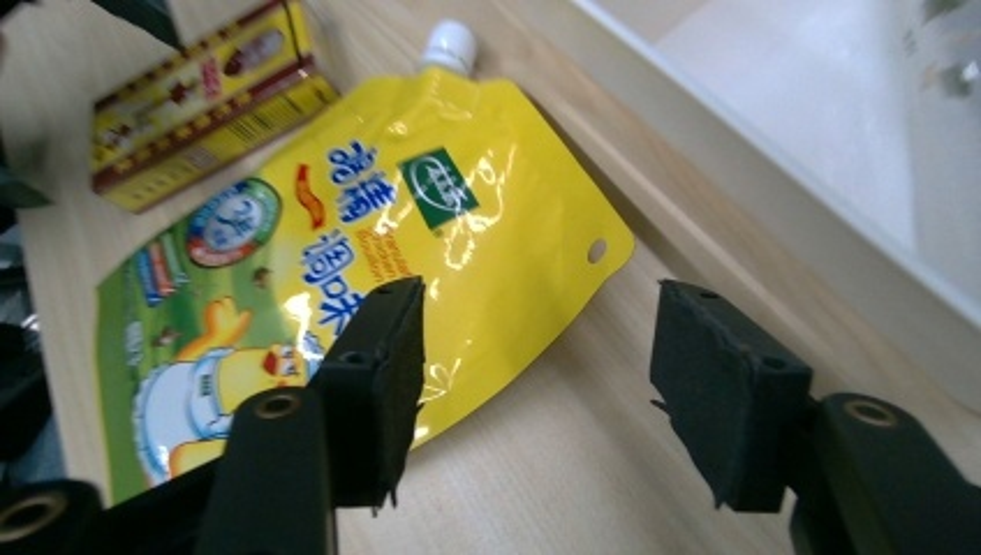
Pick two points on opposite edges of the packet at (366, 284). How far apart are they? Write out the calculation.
True span ≈ 19.8 cm
Endpoints: (112, 474), (559, 141)
Span in the image = √((559 − 112)² + (474 − 141)²) = 557 px
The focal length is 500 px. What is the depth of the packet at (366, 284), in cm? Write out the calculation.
Depth = focal length × true span ÷ span in the image = 500 × 19.8 ÷ 557 = 17.8 cm
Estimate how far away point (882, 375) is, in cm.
13.3
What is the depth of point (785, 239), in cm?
13.5
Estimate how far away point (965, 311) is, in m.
0.092
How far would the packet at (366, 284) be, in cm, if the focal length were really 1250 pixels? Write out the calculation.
Depth = focal length × true span ÷ span in the image = 1250 × 19.8 ÷ 557 = 44.4 cm
